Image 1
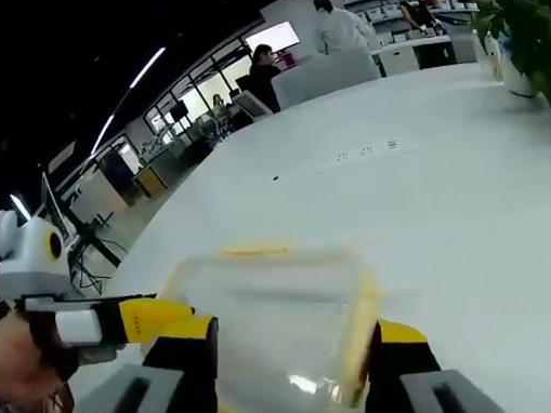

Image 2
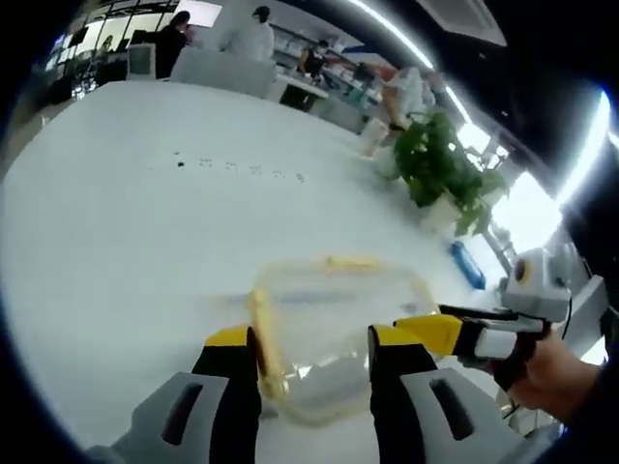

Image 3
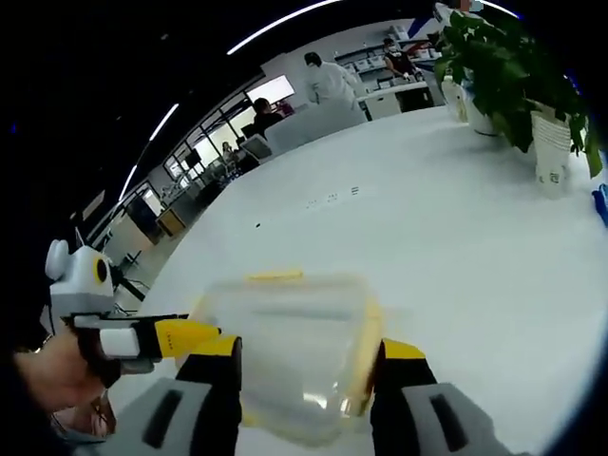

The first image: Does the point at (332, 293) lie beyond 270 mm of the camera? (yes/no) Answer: No.
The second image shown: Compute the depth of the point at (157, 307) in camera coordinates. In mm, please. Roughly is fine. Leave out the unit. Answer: 122
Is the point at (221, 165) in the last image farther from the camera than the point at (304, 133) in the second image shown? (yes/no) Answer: Yes.
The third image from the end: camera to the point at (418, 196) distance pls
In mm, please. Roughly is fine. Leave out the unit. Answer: 212
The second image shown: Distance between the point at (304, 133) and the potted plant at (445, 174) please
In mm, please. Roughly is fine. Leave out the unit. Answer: 419
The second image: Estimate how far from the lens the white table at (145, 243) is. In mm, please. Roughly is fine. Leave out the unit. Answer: 149
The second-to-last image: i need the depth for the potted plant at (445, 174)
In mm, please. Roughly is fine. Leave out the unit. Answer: 398
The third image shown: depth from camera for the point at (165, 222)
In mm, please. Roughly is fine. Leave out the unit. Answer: 4345
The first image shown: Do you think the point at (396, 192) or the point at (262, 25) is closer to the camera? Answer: point at (396, 192)
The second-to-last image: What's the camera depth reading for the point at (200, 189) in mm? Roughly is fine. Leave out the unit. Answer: 231
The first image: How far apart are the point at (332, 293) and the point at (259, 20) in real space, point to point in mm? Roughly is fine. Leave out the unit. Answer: 5853
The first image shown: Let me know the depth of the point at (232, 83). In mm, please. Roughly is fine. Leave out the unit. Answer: 5161
